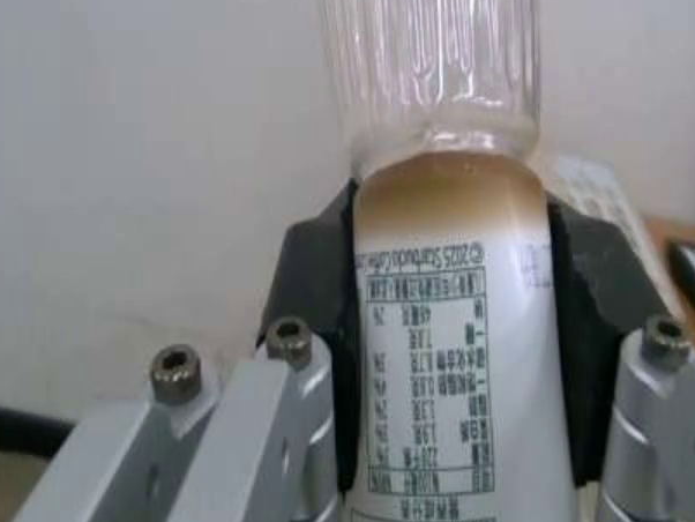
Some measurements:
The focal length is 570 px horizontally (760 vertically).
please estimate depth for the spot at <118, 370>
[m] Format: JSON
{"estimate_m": 0.81}
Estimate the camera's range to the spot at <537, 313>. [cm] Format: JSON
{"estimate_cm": 11}
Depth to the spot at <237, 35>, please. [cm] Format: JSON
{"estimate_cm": 64}
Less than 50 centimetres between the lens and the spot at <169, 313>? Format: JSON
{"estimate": false}
